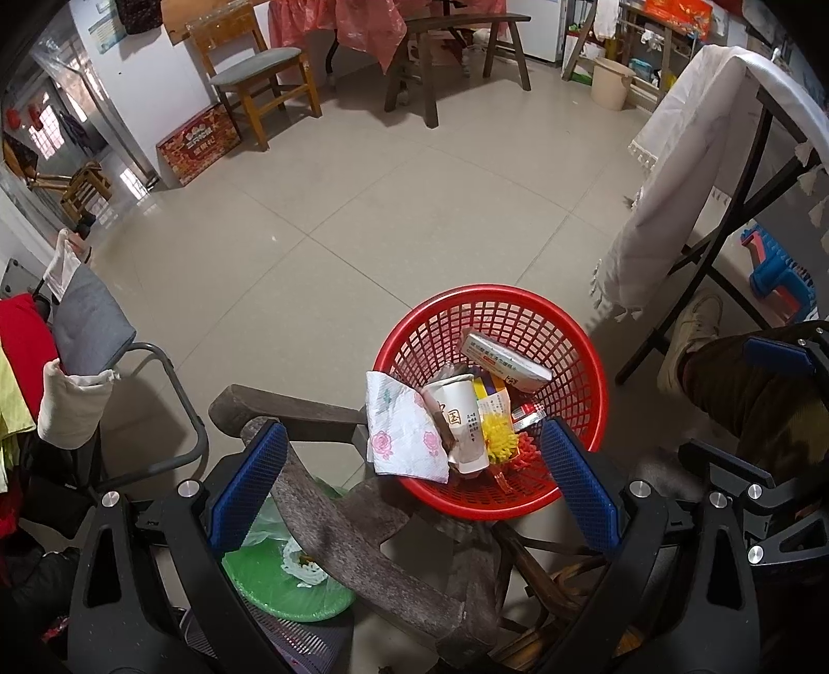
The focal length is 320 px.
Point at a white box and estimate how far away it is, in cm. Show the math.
Location: (504, 360)
Edge pixels: (461, 341), (545, 385)
Span in the image = sqrt((545 - 461)^2 + (385 - 341)^2) = 95 px
Real span: about 10.2 cm
Distance from the camera = focal length * real span / span in the image = 320 * 10.2 / 95 = 34.4 cm
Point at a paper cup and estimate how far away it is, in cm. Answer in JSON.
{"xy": [458, 419], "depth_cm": 26.5}
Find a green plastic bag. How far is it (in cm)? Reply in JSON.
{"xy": [290, 570], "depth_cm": 38.8}
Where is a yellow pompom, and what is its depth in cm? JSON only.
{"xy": [500, 440], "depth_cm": 27.9}
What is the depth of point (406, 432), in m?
0.251
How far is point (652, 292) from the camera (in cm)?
37.5
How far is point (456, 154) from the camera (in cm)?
107.0
